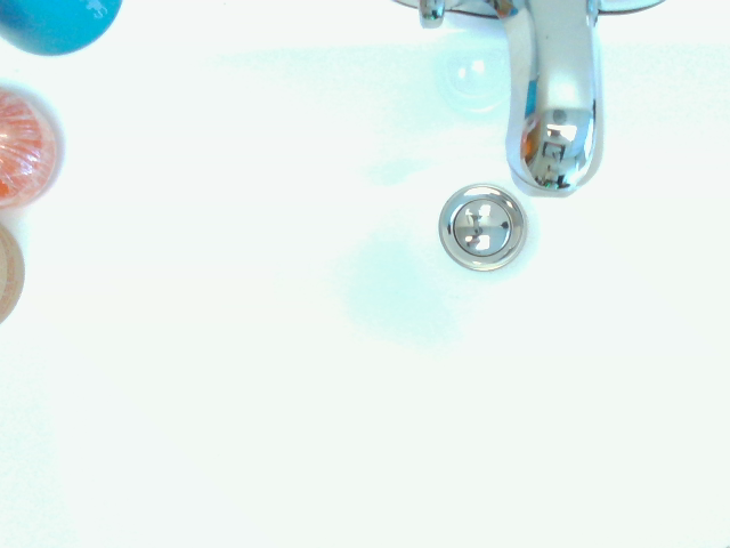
What's the z-distance of point (453, 140) from the camera (cm)?
50.9 centimetres
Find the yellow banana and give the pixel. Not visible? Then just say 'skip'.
skip
The drain is how far from the camera (cm)? Not visible? Then just say 'skip'.
49.3 centimetres
How far from point (265, 200) is point (690, 113) (cm)?
31.1 centimetres
